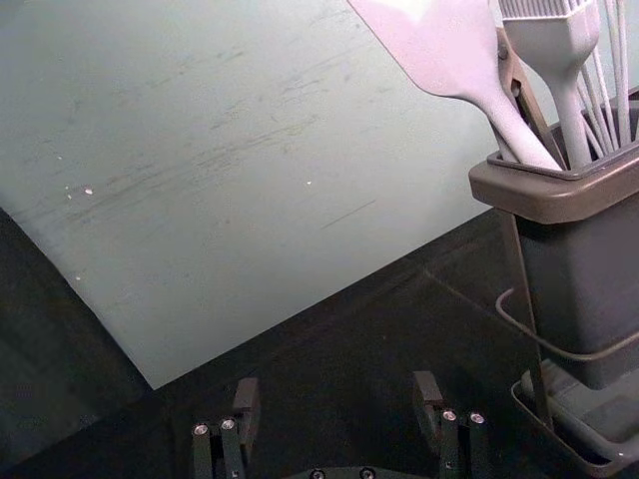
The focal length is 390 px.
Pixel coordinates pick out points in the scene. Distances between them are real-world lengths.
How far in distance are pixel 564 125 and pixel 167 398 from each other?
0.426 metres

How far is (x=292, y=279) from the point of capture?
74.9 centimetres

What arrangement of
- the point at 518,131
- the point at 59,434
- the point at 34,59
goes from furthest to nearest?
the point at 59,434, the point at 34,59, the point at 518,131

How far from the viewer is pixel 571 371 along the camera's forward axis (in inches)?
7.44

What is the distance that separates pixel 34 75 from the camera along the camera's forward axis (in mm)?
526

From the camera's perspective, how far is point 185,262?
672 mm

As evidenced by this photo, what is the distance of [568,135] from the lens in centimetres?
16.0

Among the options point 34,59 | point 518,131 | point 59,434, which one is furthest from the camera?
point 59,434

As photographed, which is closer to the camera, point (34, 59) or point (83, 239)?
point (34, 59)

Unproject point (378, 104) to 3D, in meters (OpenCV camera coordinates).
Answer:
(0.103, -0.230, 0.698)

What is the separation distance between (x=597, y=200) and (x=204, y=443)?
6.42 inches

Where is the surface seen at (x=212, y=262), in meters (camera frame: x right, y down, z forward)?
(-0.190, 0.051, 0.687)

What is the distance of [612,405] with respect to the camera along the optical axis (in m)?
0.222

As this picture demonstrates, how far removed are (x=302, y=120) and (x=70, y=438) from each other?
531 mm

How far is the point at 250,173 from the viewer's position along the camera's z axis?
66.1cm

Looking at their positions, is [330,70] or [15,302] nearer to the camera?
[15,302]

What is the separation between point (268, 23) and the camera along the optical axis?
1.968 ft

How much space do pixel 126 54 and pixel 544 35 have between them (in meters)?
0.579

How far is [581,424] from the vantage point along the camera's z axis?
0.220m

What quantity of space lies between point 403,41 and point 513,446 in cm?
25.4

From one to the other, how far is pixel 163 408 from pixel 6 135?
43.7 centimetres

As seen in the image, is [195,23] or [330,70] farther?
[330,70]

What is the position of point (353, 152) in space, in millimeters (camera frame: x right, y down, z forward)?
(59, -147, 711)
